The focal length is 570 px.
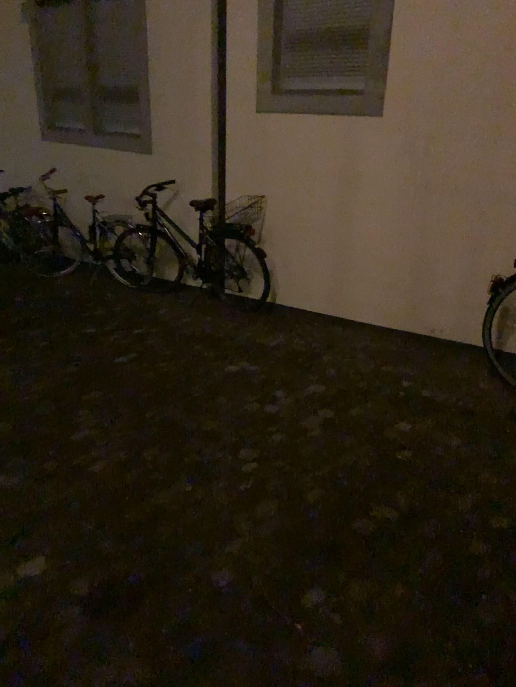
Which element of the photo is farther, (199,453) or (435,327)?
(435,327)

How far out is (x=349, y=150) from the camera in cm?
389

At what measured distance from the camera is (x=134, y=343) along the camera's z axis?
4.09 meters

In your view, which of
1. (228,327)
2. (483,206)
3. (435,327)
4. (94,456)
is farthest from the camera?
(228,327)

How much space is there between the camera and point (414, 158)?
3.58 m

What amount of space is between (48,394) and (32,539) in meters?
1.32

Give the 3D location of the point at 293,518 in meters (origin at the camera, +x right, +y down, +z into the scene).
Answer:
(0.14, 0.69, 2.17)

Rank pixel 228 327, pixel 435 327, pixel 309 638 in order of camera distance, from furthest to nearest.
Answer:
pixel 228 327 → pixel 435 327 → pixel 309 638

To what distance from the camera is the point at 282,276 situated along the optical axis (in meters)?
4.61

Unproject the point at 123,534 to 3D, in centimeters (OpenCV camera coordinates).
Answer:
(-50, 74, 211)

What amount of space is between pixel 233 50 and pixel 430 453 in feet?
11.2

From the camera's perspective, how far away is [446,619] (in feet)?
5.57

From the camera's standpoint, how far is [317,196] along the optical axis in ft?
13.7

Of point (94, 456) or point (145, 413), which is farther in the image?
point (145, 413)

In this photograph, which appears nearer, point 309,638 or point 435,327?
point 309,638

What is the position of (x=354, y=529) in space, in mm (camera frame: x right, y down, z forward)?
(362, 714, 2102)

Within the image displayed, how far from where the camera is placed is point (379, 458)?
2.56 m

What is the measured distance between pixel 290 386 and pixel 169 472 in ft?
3.50

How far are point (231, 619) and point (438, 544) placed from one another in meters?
0.79

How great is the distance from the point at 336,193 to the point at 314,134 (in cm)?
45

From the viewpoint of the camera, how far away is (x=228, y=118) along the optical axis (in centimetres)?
457

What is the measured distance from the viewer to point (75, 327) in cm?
447

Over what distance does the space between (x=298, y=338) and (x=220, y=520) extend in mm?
2103
